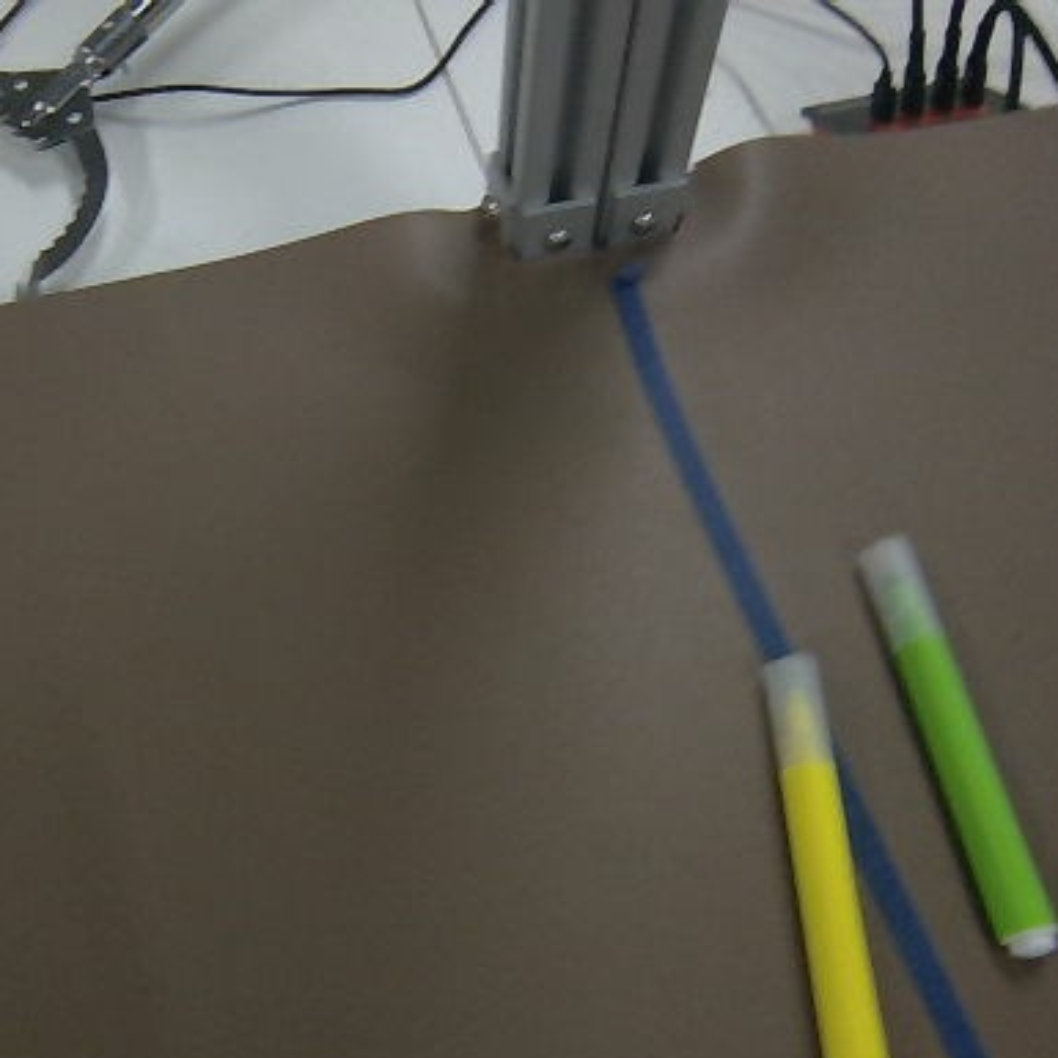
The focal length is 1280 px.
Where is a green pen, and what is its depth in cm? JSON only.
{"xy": [1023, 919], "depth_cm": 35.2}
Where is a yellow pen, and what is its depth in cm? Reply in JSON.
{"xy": [839, 963], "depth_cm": 34.6}
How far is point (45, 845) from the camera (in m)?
0.357
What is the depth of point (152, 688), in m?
0.381
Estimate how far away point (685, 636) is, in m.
0.399
